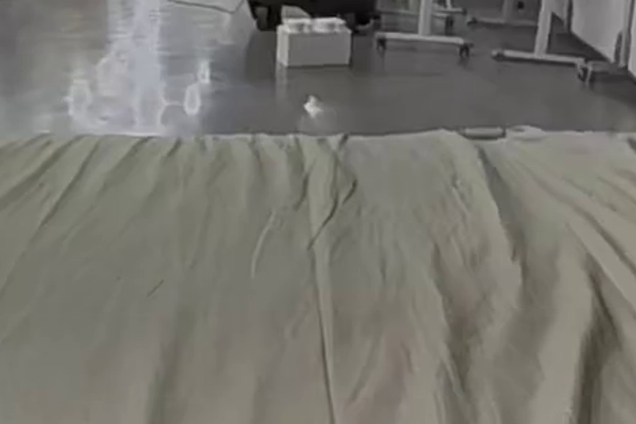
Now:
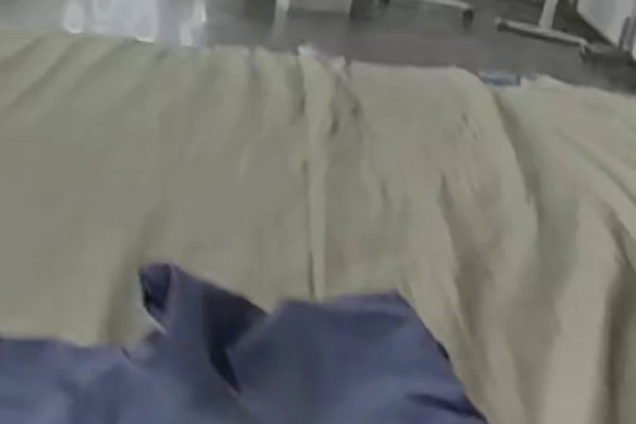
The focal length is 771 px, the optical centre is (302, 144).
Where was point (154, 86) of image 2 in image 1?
[170, 184]
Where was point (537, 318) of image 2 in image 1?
[520, 368]
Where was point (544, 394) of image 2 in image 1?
out of view
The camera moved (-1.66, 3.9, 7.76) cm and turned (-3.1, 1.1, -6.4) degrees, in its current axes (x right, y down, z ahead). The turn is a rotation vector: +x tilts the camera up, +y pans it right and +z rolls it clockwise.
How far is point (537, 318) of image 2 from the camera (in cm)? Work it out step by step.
Same point in image 1: (520, 368)
Lens distortion: too large to triangulate
Depth by eye ≈ 44.5 cm
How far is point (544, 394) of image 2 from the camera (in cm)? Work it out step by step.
Same point in image 1: out of view, so can't triangulate
Depth by eye ≈ 37.7 cm
